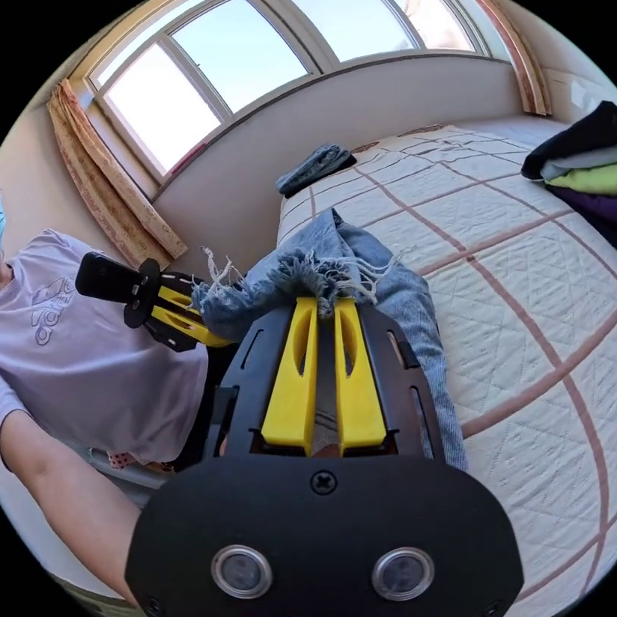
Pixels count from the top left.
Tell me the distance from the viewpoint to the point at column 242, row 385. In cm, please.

7.3 cm

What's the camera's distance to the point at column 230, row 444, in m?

0.055 m

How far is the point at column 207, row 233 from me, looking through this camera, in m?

1.356 m

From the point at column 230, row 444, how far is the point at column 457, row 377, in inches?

7.0 in

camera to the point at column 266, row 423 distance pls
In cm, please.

6.2 cm

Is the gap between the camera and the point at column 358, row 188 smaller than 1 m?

yes

